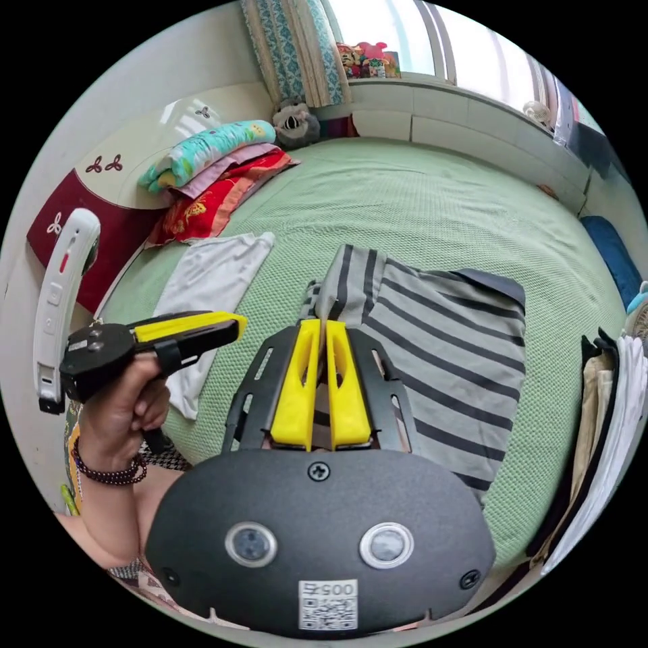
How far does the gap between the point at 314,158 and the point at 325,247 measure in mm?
763

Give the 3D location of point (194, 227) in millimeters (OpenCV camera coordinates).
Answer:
(-443, -336, 492)

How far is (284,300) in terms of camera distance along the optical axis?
12.04 inches

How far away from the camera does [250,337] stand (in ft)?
0.933

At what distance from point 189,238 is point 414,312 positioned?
0.704 m

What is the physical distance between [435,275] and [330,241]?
0.210m

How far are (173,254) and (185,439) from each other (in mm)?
601

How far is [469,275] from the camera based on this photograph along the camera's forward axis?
0.786ft

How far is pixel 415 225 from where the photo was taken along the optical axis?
0.344m

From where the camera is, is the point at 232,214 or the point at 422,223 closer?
the point at 422,223

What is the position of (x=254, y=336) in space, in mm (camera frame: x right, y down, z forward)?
(-113, 13, 284)

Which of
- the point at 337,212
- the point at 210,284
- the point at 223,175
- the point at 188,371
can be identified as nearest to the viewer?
the point at 188,371

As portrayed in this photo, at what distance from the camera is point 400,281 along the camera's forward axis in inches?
10.50

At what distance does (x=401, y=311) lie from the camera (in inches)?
9.80

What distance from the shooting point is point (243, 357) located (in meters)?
0.272

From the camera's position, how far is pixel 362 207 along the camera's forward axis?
0.402 metres

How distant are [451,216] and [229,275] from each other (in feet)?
1.722

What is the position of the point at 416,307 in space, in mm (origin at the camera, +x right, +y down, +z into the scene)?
(129, -29, 248)

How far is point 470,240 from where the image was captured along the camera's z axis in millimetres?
305

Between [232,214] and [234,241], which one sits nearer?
[234,241]

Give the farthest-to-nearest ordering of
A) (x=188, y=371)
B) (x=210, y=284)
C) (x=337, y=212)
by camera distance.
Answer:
(x=337, y=212)
(x=210, y=284)
(x=188, y=371)

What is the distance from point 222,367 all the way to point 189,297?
0.179 metres
